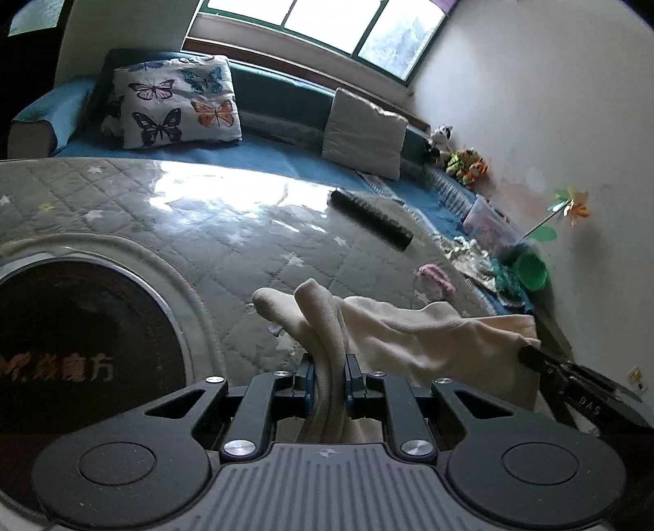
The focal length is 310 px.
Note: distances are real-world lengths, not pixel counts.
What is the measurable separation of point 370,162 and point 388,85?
4.019ft

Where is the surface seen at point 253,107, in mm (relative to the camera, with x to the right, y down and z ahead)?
(-436, -1024, 1488)

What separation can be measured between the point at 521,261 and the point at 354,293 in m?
1.683

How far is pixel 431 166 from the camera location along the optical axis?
2133mm

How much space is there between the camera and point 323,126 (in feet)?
5.713

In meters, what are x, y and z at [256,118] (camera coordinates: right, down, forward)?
(-0.419, -0.967, 1.523)

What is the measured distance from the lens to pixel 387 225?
525 mm

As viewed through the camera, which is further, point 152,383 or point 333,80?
point 333,80

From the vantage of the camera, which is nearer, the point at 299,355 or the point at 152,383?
the point at 152,383

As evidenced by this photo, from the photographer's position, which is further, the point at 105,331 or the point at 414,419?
the point at 105,331

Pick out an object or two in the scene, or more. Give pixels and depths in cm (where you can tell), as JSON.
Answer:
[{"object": "table", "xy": [204, 229], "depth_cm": 33.5}, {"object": "paper pinwheel", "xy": [570, 204], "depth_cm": 128.8}, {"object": "round dark inset", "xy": [82, 335], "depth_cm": 18.5}, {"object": "cream garment", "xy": [429, 331]}]

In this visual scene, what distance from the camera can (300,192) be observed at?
0.500 m

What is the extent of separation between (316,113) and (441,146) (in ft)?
3.661

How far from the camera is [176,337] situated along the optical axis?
22.9cm

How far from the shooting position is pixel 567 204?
4.272ft

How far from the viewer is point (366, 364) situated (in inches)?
7.19

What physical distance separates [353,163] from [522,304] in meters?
1.300

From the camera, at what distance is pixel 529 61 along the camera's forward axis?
1.412 m
